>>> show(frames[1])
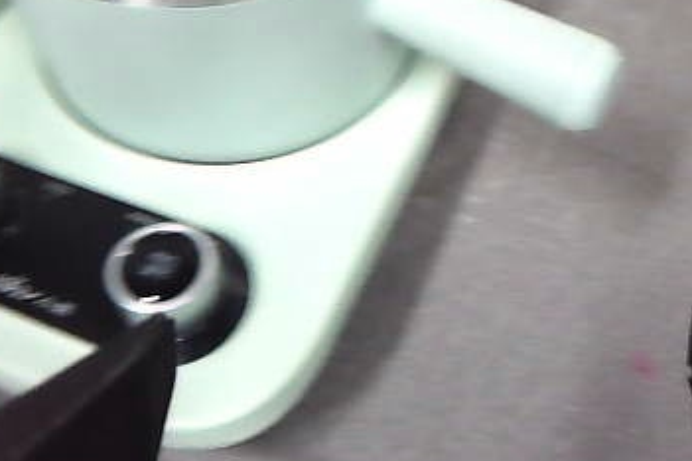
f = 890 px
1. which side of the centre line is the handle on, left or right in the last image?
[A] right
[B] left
[A]
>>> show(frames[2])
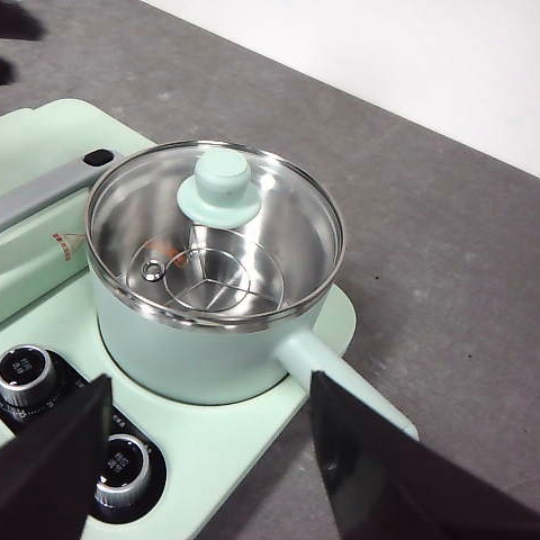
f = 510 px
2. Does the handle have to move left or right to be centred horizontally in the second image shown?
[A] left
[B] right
[B]
